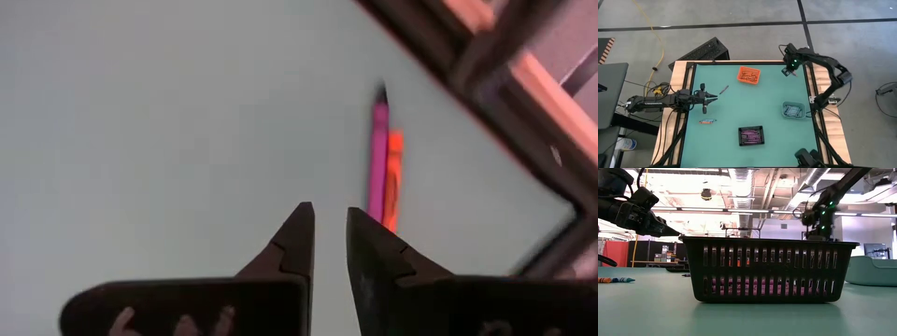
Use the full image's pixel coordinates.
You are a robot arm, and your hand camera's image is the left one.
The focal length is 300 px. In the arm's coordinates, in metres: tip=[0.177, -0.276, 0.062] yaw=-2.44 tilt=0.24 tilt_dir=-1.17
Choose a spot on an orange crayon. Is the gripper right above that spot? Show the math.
Orange crayon: at (391, 182)
Going straight down, the gripper lands at: (313, 189)
Offset right in the picture ≈ 0.043 m
Offset up in the picture ≈ 0.004 m
Picture right, in the arm's axes = (cos(yaw), sin(yaw)) = (cos(-2.44), sin(-2.44)) = (-0.764, -0.645)
Picture up, in the arm's axes = (-sin(yaw), cos(yaw)) = (0.645, -0.764)
Move = offset right * picture right + offset up * picture up = 0.043 * (-0.764, -0.645) + 0.004 * (0.645, -0.764) = (-0.030, -0.031) m
Goal = tip + move = (0.177, -0.276) + (-0.030, -0.031) = (0.147, -0.307) m
Length of the move = sqrt((-0.030)^2 + (-0.031)^2) = 0.043 m
Lined up (within 0.02 m)? 0.043 >= 0.02, so no
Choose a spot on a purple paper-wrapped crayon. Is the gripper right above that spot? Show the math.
Purple paper-wrapped crayon: at (379, 159)
Going straight down, the gripper lands at: (313, 189)
Offset right in the picture ≈ 0.036 m
Offset up in the picture ≈ 0.017 m
Picture right, in the arm's axes = (cos(yaw), sin(yaw)) = (cos(-2.44), sin(-2.44)) = (-0.764, -0.645)
Picture up, in the arm's axes = (-sin(yaw), cos(yaw)) = (0.645, -0.764)
Move = offset right * picture right + offset up * picture up = 0.036 * (-0.764, -0.645) + 0.017 * (0.645, -0.764) = (-0.017, -0.036) m
Goal = tip + move = (0.177, -0.276) + (-0.017, -0.036) = (0.160, -0.312) m
Length of the move = sqrt((-0.017)^2 + (-0.036)^2) = 0.040 m
Lined up (within 0.02 m)? 0.040 >= 0.02, so no
